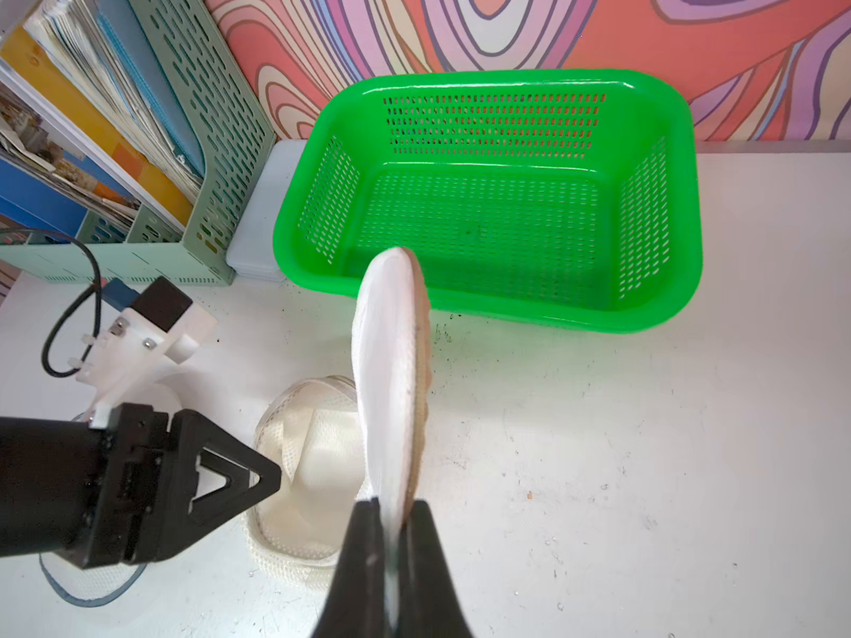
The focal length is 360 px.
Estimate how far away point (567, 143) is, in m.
0.420
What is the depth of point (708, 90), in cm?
39.7
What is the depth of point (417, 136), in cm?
46.3
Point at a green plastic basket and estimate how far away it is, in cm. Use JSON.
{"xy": [527, 176], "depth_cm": 45.2}
